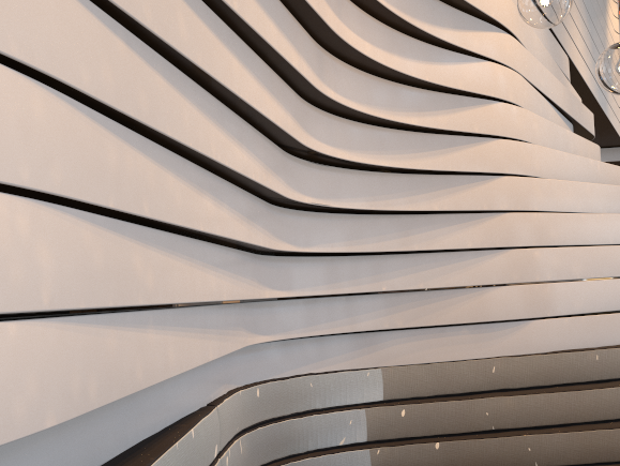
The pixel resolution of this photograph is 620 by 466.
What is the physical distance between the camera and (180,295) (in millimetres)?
2274

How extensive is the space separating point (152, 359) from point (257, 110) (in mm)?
941

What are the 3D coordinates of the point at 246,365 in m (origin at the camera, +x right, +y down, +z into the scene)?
(-0.26, 0.56, 3.91)

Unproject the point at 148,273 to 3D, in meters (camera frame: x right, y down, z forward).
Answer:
(-0.34, 0.09, 2.00)

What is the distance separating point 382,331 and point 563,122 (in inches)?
99.6

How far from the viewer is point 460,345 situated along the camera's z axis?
4.65 metres

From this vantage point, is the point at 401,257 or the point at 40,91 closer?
the point at 40,91

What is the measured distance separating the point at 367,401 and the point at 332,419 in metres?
0.23

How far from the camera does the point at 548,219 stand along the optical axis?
4.95 meters

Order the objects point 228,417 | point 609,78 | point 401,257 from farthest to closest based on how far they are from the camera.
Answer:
1. point 401,257
2. point 228,417
3. point 609,78

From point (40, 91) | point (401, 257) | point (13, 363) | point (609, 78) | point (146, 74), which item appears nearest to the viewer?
point (13, 363)

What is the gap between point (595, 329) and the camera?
4.98 meters

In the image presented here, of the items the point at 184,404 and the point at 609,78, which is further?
the point at 609,78

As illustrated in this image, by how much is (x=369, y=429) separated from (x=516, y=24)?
87.7 inches

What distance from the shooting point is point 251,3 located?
2557 millimetres

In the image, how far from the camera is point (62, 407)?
1462 mm

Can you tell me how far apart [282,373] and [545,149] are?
1.99m

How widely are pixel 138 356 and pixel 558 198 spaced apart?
3.58m

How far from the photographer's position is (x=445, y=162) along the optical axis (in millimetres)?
4480

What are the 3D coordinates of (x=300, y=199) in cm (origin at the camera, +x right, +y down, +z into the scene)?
(-4, -12, 363)

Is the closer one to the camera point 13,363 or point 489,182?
point 13,363

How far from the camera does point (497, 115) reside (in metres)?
4.73

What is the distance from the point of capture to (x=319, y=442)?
4242 mm
